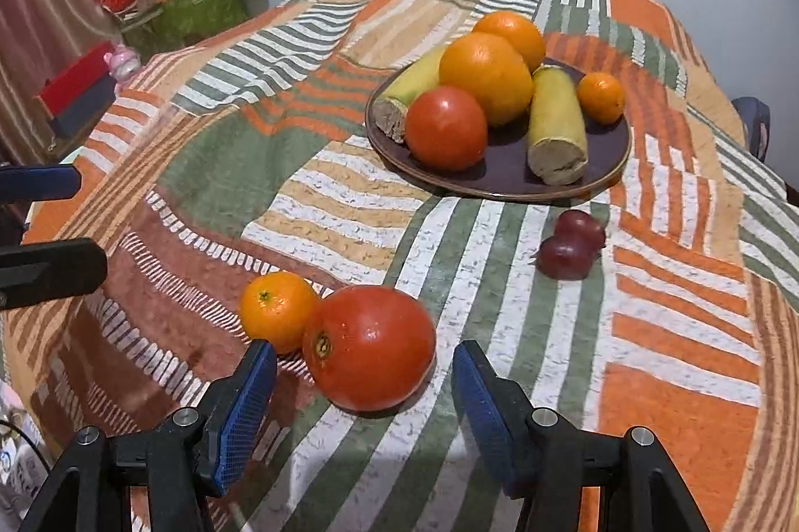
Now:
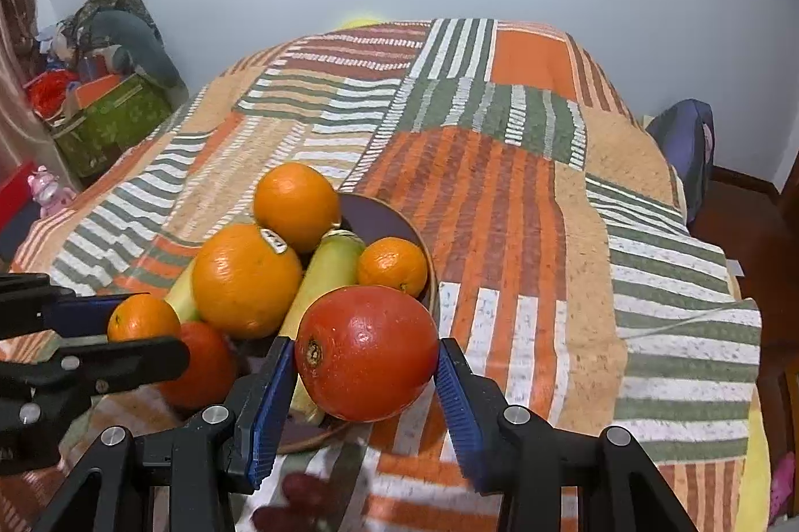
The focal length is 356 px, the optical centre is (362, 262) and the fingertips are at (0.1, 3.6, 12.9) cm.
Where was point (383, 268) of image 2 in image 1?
[603, 88]
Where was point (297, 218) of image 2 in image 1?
[524, 45]
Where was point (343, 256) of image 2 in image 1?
[564, 79]
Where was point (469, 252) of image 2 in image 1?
[631, 112]
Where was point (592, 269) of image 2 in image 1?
[707, 150]
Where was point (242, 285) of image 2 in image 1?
[502, 71]
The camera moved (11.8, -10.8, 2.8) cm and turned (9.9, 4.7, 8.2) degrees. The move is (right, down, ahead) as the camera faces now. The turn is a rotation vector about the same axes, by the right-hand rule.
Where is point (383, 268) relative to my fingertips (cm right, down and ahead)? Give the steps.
Same point in image 1: (603, 88)
Lens distortion: too large to triangulate
Depth by eye ≈ 17.9 cm
Right of the camera = (x - centre x) * depth / focal length = (383 - 362) * 17.9 / 356 = 1.1 cm
Down from the camera = (y - centre y) * depth / focal length = (268 - 262) * 17.9 / 356 = 0.3 cm
Offset = (right, down, depth) - fingertips = (1.1, 0.3, 17.9) - (0.1, 3.6, 12.9) = (1.0, -3.3, 5.0) cm
Between the fingers? no
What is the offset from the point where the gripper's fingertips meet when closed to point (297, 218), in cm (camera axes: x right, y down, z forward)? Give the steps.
Same point in image 1: (524, 45)
Lens distortion: too large to triangulate
Depth by eye ≈ 21.5 cm
Right of the camera = (x - centre x) * depth / focal length = (297 - 362) * 21.5 / 356 = -3.9 cm
Down from the camera = (y - centre y) * depth / focal length = (218 - 262) * 21.5 / 356 = -2.7 cm
Offset = (right, down, depth) - fingertips = (-3.9, -2.7, 21.5) - (0.1, 3.6, 12.9) = (-4.0, -6.3, 8.6) cm
Between the fingers? no
